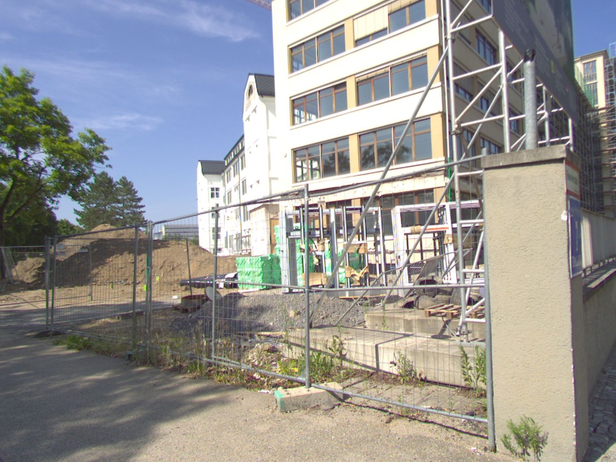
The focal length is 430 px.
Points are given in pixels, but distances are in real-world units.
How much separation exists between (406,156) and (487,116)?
106 feet

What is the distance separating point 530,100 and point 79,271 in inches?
985

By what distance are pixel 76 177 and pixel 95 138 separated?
3028 mm

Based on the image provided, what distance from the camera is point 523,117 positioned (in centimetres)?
280

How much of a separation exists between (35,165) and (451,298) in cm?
2863

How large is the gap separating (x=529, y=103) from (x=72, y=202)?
82.3ft

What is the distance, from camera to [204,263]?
2208cm

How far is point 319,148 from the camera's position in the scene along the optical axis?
1189 inches

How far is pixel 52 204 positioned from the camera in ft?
85.6

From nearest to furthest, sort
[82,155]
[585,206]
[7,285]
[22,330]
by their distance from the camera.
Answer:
[585,206] → [22,330] → [7,285] → [82,155]

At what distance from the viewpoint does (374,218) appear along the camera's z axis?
11.6m

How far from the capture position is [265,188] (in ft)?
144

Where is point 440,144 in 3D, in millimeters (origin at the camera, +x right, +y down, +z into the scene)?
(7610, -4777, 24253)

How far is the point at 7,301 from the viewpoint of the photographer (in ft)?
56.1

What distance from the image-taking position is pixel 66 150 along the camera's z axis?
23.0m

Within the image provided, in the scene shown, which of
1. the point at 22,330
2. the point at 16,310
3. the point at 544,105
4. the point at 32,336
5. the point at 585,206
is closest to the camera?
the point at 585,206

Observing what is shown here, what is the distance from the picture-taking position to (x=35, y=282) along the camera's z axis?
2608 cm

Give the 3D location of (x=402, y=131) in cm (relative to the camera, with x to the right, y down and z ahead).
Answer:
(105, -107, 470)

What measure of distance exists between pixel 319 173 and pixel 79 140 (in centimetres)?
1799

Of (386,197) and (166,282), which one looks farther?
(386,197)

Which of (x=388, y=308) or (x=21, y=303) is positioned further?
(x=21, y=303)

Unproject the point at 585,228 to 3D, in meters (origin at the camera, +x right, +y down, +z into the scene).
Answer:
(1.63, -0.01, 2.46)

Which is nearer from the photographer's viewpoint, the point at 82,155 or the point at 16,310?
the point at 16,310
